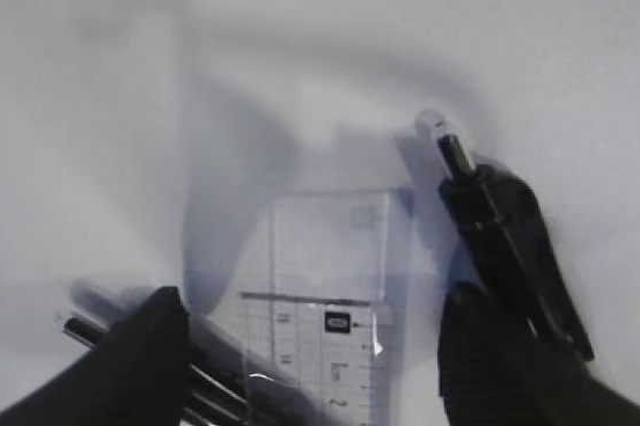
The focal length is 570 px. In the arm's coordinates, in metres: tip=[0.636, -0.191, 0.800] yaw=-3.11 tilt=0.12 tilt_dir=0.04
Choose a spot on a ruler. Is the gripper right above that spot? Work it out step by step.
Ruler: at (330, 309)
Going straight down, the gripper lands at: (309, 301)
Offset right in the picture ≈ 0.005 m
Offset up in the picture ≈ 0.007 m
Picture right, in the arm's axes = (cos(yaw), sin(yaw)) = (cos(-3.11), sin(-3.11)) = (-1.000, -0.032)
Picture up, in the arm's axes = (-sin(yaw), cos(yaw)) = (0.032, -1.000)
Move = offset right × picture right + offset up × picture up = 0.005 × (-1.000, -0.032) + 0.007 × (0.032, -1.000) = (-0.005, -0.007) m
Target = tip + move = (0.636, -0.191) + (-0.005, -0.007) = (0.631, -0.198) m
Length of the move = √((-0.005)² + (-0.007)²) = 0.009 m
Lined up (within 0.02 m)? 0.009 < 0.02, so yes
